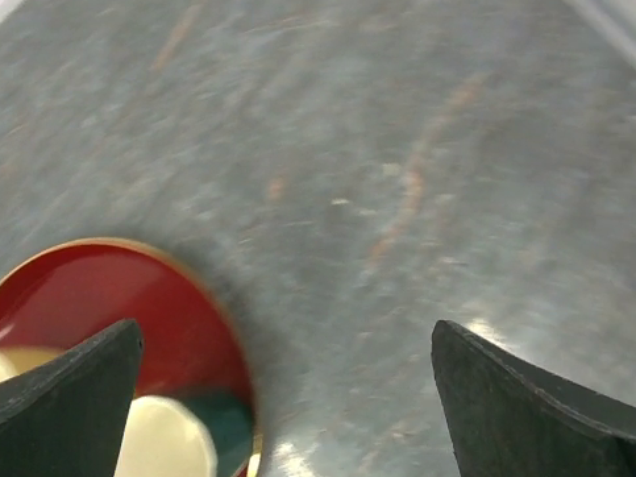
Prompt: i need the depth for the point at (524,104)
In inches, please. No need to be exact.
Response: About 16 inches from the camera.

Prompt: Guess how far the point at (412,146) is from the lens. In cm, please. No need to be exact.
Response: The point at (412,146) sits about 42 centimetres away.

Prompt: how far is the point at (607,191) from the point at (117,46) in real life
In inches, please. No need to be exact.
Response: 17 inches or so.

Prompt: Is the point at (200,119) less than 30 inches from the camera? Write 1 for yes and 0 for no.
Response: 1

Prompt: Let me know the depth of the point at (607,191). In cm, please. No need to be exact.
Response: Approximately 38 centimetres.

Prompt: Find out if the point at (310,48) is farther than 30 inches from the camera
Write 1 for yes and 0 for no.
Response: 0

